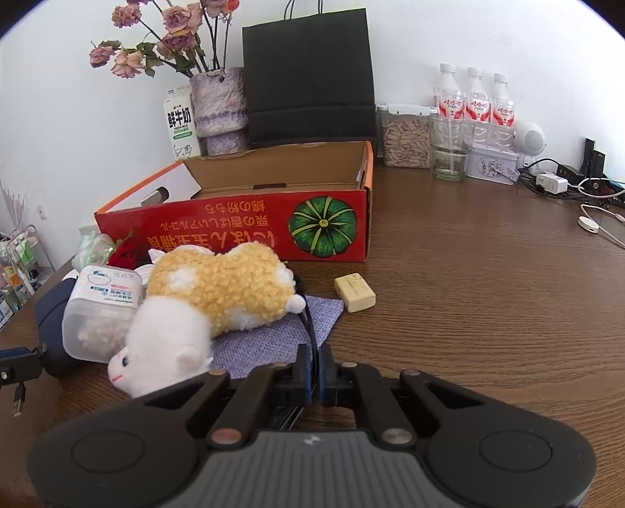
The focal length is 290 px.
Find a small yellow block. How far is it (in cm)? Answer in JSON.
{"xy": [354, 292], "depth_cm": 21.3}
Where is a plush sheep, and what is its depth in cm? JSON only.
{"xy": [202, 295], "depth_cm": 16.3}
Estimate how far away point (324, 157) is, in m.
0.417
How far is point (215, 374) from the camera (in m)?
0.087
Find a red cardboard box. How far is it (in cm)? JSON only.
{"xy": [302, 200], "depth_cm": 23.1}
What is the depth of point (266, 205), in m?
0.239
